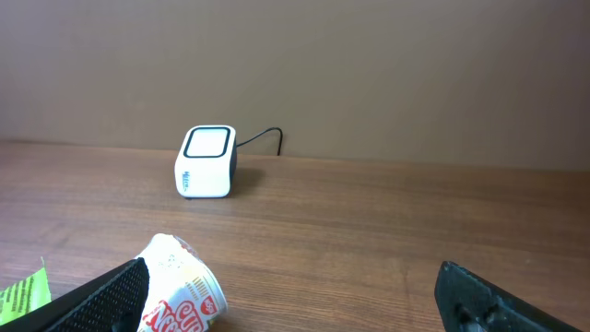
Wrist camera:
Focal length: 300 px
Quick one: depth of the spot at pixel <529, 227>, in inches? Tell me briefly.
16.4 inches or so.

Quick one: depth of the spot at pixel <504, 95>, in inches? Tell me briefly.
20.8 inches or so.

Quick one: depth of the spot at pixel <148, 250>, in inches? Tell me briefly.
10.0 inches or so.

